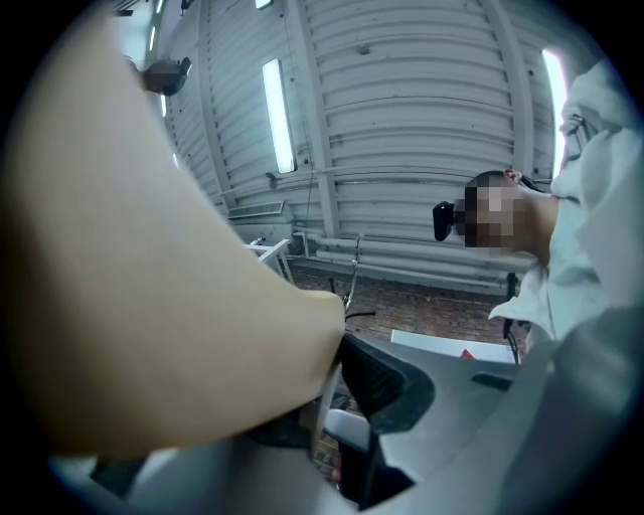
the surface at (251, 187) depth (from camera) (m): 2.2
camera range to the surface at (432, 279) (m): 1.4
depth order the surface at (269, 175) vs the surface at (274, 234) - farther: surface at (274, 234)
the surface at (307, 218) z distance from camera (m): 2.0
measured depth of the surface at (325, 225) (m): 1.7
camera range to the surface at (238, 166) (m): 2.0
